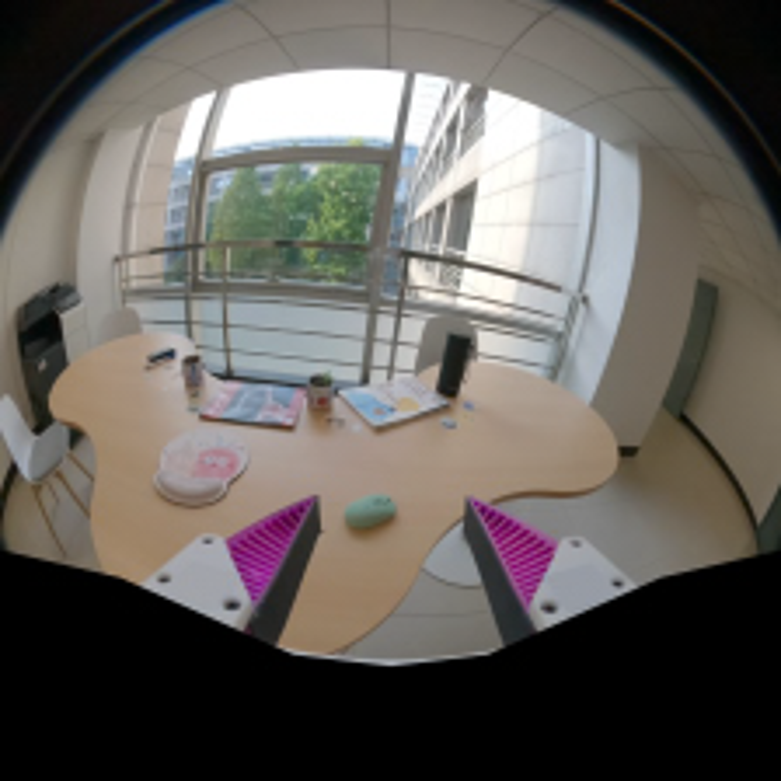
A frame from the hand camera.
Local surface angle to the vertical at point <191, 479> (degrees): 76°
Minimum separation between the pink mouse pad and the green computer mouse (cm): 24.5 cm
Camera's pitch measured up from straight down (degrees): 62°
